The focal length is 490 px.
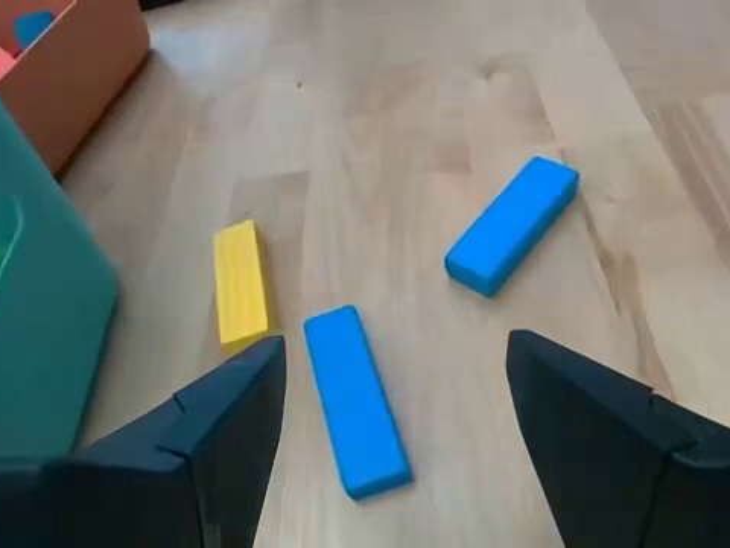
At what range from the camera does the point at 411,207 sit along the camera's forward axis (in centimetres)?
26.2

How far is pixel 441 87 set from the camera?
315 millimetres

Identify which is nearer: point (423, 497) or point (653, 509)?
point (653, 509)

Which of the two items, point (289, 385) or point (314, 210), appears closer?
point (289, 385)

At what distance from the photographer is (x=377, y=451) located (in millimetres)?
178

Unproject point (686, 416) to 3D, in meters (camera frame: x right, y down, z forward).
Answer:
(0.044, 0.019, 0.068)

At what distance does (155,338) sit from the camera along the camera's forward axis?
24.6 cm

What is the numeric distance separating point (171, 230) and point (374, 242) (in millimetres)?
127

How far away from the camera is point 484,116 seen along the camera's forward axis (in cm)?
29.1

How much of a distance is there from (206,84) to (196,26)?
10.4 centimetres

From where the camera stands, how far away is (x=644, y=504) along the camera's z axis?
64mm

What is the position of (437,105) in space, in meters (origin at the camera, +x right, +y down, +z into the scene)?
(0.044, -0.103, 0.306)

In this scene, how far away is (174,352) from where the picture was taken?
0.239m

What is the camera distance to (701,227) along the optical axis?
0.219 m

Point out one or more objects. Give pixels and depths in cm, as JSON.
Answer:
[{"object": "blue bar", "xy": [355, 399], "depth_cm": 19.1}, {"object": "yellow bar", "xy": [241, 282], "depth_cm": 23.8}]

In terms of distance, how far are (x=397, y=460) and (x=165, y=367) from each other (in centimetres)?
12.6

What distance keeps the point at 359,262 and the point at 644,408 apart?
184 millimetres

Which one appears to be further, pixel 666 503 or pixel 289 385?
pixel 289 385
